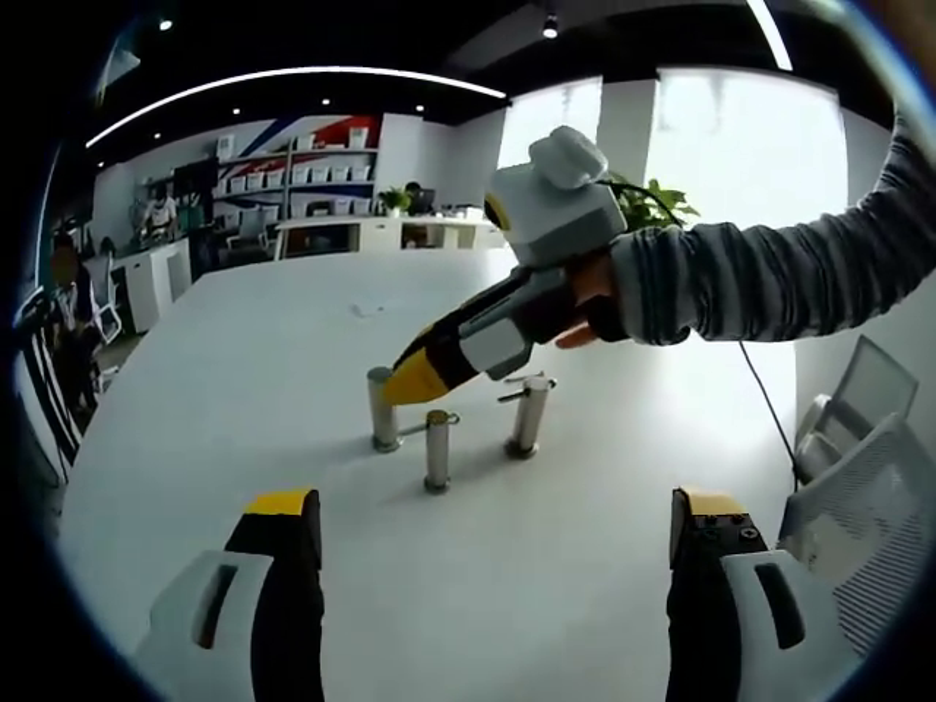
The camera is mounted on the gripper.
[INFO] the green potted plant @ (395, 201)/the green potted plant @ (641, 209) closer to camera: the green potted plant @ (641, 209)
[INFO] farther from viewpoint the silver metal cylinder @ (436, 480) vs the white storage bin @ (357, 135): the white storage bin
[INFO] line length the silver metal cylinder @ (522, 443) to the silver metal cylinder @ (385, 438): 10.8 cm
